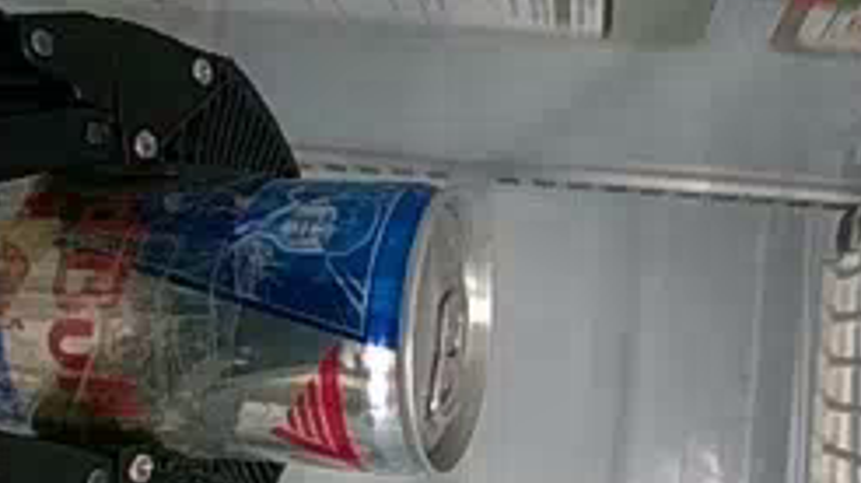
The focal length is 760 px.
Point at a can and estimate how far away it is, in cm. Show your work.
Position in the image: (243, 316)
Endpoints: (189, 454), (204, 185)
Size in pixels = √((204 - 189)² + (454 - 185)²) = 269 px
True size ≈ 5.0 cm
Distance from the camera = focal length · true size / size in pixels = 760 · 5.0 / 269 = 14.1 cm
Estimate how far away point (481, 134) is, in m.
0.256
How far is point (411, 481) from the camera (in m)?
0.329
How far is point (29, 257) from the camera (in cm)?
13.4
